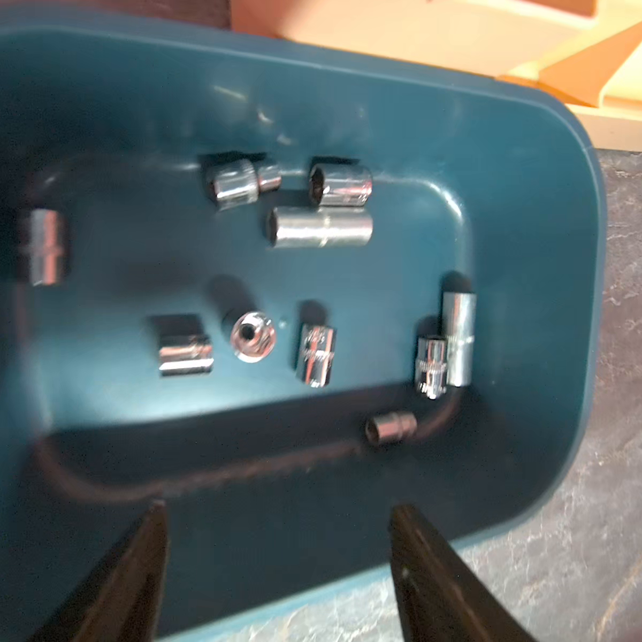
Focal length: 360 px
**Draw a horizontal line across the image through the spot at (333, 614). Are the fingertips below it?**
No.

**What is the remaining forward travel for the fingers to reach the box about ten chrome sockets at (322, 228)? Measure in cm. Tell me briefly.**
Approximately 10 cm.

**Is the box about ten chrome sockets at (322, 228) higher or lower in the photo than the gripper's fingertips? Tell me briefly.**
The box about ten chrome sockets at (322, 228) is higher in the photo.

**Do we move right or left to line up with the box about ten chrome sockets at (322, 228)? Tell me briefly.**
right

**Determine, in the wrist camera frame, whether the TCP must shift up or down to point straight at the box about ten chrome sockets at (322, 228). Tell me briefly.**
Needs to go up.

